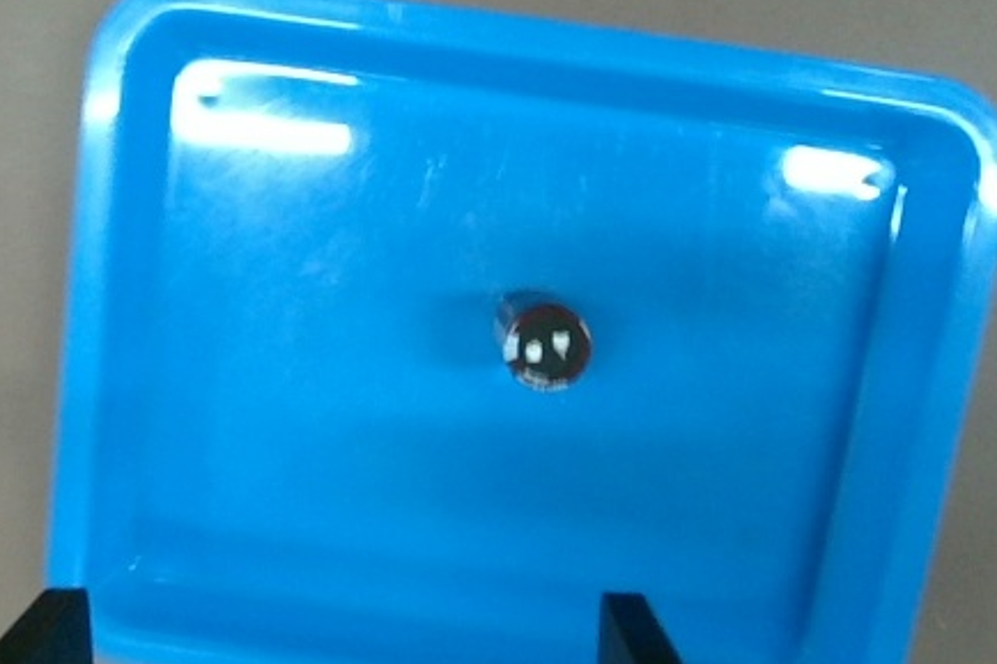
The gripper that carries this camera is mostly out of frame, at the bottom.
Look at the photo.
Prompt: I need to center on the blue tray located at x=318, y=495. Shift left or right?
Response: left

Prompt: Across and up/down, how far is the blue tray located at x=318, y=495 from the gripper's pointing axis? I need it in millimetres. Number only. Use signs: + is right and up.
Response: (-24, -32)

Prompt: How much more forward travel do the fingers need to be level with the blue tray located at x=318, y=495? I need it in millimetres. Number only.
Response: 201

